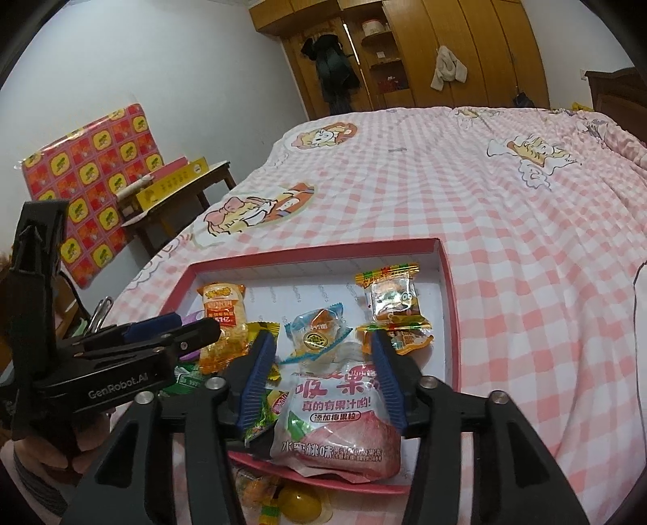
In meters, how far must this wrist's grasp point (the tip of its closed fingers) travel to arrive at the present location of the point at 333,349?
0.027

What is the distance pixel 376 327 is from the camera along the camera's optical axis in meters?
0.160

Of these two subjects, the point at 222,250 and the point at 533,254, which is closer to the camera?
the point at 533,254

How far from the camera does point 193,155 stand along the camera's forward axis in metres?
1.471

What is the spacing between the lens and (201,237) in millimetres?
449

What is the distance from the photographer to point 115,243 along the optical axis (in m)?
0.992

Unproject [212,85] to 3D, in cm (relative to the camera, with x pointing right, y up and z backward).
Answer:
(-94.2, 157.0, -149.7)

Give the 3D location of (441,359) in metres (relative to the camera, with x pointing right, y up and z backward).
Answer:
(0.078, -0.059, -0.146)

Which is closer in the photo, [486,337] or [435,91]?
[486,337]

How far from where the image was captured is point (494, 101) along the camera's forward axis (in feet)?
5.327

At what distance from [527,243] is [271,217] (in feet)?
1.164

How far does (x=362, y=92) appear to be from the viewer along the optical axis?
2445mm

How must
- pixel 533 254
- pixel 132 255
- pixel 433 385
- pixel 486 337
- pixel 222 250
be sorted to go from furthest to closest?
pixel 132 255 > pixel 222 250 > pixel 533 254 > pixel 486 337 > pixel 433 385

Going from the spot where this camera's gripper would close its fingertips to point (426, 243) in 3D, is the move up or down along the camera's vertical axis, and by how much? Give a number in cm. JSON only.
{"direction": "up", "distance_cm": 5.9}

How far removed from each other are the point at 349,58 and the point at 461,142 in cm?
271.7

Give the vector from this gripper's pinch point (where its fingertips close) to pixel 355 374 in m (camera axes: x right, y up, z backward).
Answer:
(0.016, -0.022, -0.002)

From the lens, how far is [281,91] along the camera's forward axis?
2381 mm

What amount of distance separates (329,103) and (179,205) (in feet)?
8.391

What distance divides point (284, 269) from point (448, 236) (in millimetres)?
165

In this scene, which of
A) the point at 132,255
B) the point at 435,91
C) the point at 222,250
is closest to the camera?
the point at 222,250

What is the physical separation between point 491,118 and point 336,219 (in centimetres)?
88.2

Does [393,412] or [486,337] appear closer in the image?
[393,412]

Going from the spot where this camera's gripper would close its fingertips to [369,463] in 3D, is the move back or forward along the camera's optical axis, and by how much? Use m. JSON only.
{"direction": "back", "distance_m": 0.037}

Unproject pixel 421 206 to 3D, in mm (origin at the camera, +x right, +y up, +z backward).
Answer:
(123, 81, -290)

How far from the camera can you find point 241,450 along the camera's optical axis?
11.8cm

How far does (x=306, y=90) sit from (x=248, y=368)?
11.897ft

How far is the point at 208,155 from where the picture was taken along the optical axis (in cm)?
160.1
